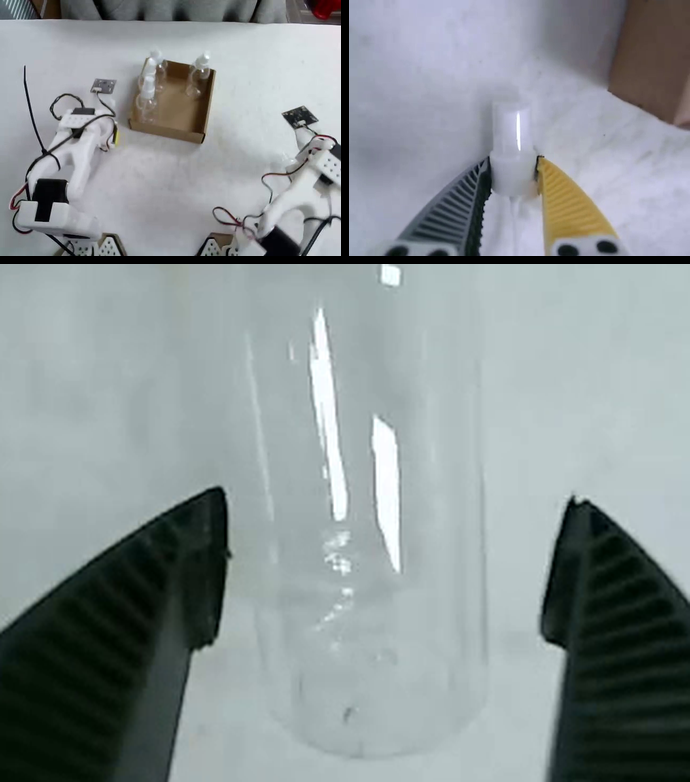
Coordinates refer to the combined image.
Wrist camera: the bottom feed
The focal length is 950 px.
**Question:** Which one is closer to the lens, the surface at (627,345) or the surface at (381,755), in this image? Reply in plain English.
**Answer:** I'd say the surface at (627,345).

**Question:** Compare the surface at (370,381) with the surface at (408,746): which one is closer to the camera? Reply in plain English.
**Answer:** The surface at (370,381) is the nearer one.

**Question:** How far away from the viewer does the surface at (268,779) sit? Reply in plain English.
**Answer:** 0.212 m.

**Question:** Checking: how far is the surface at (372,608) from the surface at (557,451)? Reply in plain English.
**Answer:** Best guess: 0.049 m.

